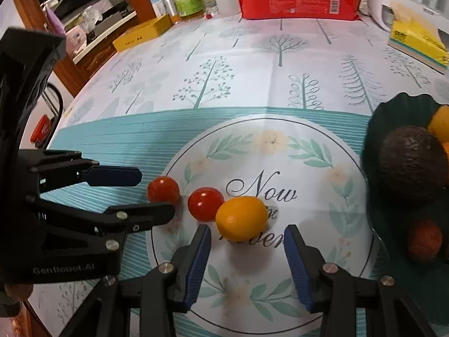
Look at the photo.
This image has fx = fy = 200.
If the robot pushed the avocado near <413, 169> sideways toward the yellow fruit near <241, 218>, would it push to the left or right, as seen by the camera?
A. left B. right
A.
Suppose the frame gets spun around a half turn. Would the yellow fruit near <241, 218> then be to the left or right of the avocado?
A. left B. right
B.
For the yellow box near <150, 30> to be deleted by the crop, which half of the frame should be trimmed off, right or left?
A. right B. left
B.
